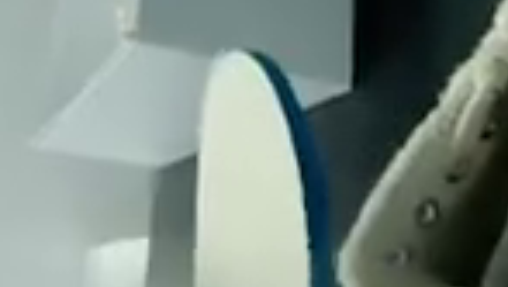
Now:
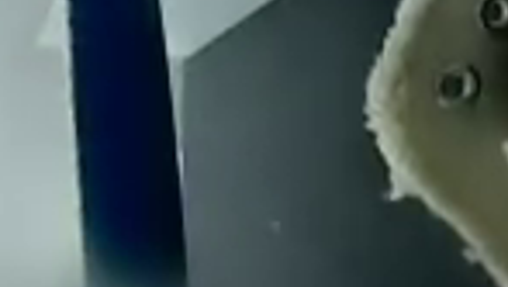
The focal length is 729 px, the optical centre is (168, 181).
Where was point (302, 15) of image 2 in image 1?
hidden
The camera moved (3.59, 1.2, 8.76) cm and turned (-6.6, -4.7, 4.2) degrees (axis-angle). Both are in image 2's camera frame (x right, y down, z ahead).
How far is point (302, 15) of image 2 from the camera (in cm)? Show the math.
Same point in image 1: hidden, so can't triangulate
Depth by eye: about 43.2 cm
